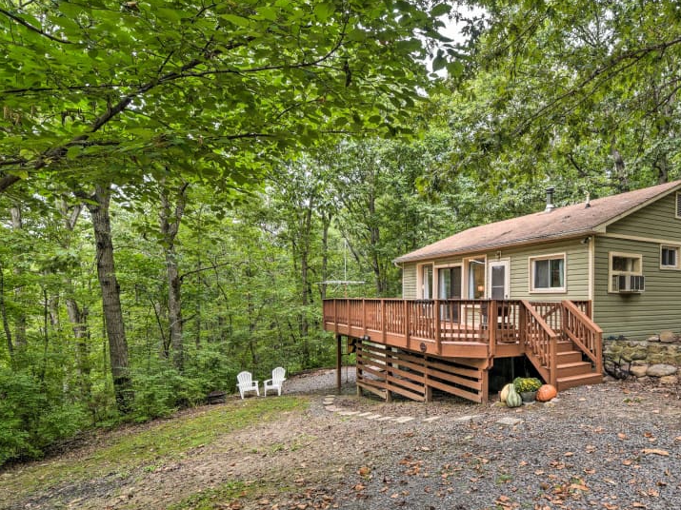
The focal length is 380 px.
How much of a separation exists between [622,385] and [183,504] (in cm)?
689

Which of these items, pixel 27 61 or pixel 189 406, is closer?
pixel 27 61

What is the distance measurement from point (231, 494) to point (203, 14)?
437cm

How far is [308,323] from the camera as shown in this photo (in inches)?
758

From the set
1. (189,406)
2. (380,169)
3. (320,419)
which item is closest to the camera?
(320,419)

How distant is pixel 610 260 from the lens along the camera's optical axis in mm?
8489

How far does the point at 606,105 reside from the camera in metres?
6.53

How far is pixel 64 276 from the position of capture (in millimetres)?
10270

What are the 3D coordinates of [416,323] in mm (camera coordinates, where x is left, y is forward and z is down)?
(-1692, 8017, 1484)

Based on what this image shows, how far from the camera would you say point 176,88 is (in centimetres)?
275

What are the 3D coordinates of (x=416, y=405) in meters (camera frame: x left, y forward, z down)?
(-1.71, 8.06, 3.32)

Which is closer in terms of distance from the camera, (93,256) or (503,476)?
(503,476)

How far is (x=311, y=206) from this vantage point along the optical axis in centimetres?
1923

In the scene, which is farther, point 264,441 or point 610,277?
point 610,277

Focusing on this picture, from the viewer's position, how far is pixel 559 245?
30.0 feet

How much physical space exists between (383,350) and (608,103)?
7915mm

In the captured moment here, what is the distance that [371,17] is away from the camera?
222 cm

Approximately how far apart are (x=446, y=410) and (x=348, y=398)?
4.35 meters

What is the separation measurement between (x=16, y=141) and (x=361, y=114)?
7.81 ft

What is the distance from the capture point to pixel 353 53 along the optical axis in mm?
2577

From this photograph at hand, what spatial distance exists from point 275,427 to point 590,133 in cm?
789

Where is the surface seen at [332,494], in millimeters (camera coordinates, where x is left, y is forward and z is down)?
(53, 3694, 2380)

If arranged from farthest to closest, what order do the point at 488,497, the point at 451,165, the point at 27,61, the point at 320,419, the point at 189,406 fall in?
the point at 189,406 → the point at 320,419 → the point at 451,165 → the point at 488,497 → the point at 27,61
